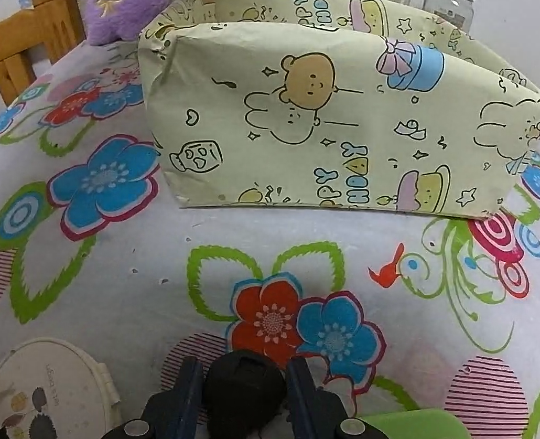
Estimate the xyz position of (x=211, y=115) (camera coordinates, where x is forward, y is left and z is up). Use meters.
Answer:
(0.124, 0.023, 0.042)

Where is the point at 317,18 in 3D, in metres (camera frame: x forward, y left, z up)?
(0.217, -0.040, 0.160)

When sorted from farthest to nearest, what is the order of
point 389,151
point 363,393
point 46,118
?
point 46,118, point 389,151, point 363,393

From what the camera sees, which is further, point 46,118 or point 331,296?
point 46,118

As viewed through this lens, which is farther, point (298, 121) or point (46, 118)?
point (46, 118)

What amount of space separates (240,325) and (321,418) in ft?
0.203

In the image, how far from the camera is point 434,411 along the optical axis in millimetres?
102

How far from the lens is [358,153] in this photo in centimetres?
14.0

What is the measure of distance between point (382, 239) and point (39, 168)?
245mm

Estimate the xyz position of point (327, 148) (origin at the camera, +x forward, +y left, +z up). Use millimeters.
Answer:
(139, -25, 32)

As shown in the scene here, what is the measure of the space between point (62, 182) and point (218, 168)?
0.413 feet

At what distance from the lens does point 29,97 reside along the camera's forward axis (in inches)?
11.75

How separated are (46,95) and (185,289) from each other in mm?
330

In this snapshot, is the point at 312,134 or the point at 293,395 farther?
the point at 312,134

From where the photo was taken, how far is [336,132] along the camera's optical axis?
131mm

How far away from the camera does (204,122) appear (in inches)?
4.99

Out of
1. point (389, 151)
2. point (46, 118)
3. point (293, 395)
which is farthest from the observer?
point (46, 118)

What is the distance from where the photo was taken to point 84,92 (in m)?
0.287

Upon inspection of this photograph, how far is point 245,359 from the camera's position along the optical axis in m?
0.115

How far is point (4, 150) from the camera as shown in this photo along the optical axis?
225mm

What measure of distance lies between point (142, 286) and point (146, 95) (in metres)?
0.086

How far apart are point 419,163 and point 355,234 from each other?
51mm

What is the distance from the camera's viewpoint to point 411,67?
10.5cm
